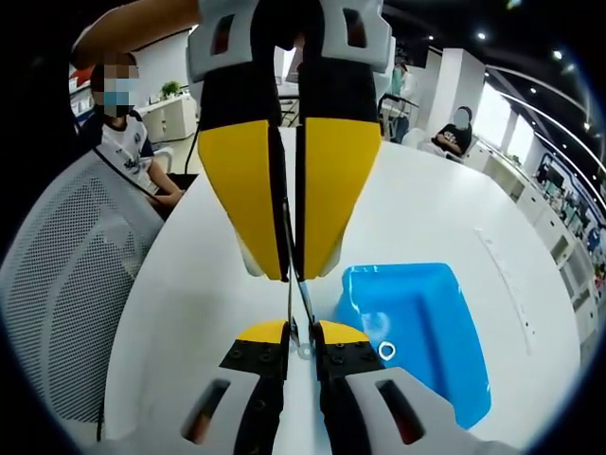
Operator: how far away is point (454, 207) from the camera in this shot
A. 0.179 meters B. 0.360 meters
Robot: B.
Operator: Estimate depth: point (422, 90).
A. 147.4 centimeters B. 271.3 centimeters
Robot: B.
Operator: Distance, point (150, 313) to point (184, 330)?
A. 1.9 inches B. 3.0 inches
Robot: A.
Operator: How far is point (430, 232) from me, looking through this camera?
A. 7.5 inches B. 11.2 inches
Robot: B.
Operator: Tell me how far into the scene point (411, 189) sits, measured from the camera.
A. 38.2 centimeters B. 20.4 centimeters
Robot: A.
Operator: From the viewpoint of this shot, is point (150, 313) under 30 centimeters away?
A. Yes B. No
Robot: A.
